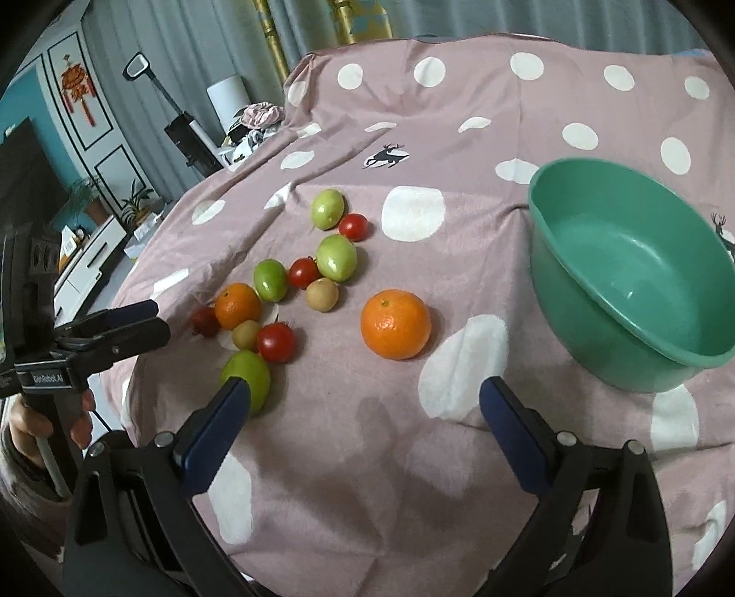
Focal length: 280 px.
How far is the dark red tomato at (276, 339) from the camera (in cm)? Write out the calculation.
Real span ≈ 3.0 cm
Edges: (276, 322), (276, 363)
Span in the image = 363 − 322 = 41 px
Distance from the camera = focal length × real span / span in the image = 280 × 3.0 / 41 = 20.5 cm
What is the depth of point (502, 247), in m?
0.199
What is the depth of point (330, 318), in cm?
22.7
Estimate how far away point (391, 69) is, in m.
0.448
